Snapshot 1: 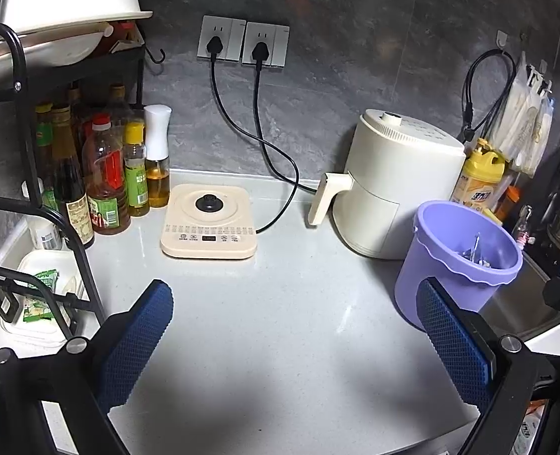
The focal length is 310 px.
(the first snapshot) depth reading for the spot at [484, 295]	37.0 cm
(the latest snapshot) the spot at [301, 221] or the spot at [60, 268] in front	the spot at [60, 268]
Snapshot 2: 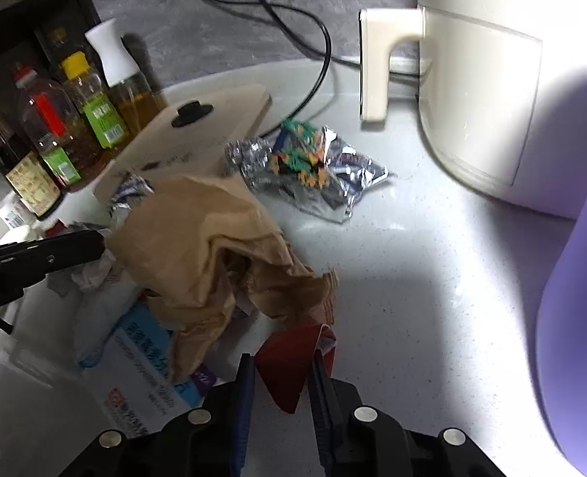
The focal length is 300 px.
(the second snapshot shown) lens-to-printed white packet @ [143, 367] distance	13.3 cm
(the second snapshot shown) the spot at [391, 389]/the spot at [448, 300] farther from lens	the spot at [448, 300]
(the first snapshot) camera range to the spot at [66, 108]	34.7 cm
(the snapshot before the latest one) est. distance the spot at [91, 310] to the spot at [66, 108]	28.8 cm
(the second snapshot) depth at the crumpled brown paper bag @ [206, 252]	10.8 cm
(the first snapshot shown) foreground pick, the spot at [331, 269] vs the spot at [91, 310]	the spot at [91, 310]
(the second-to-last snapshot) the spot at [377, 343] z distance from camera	42.7 cm
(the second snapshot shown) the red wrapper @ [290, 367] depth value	11.0 cm
